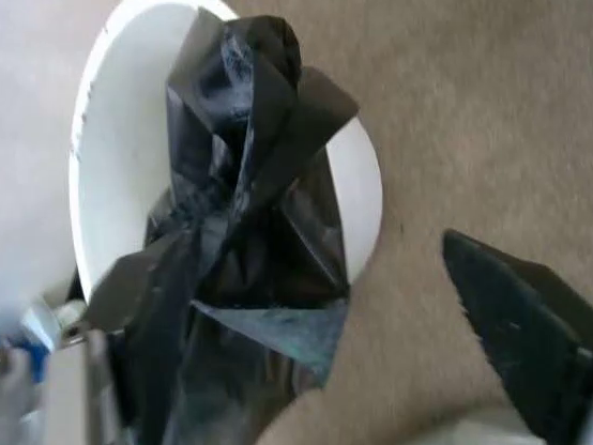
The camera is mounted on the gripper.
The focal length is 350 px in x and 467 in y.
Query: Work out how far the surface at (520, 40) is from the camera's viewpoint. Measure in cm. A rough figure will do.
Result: 36 centimetres.
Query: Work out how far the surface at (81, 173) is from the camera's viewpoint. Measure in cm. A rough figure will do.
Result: 33 centimetres.
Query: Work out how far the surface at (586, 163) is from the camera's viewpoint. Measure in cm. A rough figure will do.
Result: 34 centimetres.
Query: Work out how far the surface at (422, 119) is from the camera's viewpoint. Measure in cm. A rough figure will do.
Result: 42 centimetres.
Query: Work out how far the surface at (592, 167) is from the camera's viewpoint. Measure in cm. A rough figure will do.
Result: 34 centimetres.
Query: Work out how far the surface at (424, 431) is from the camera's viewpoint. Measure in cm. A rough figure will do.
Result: 43 centimetres.
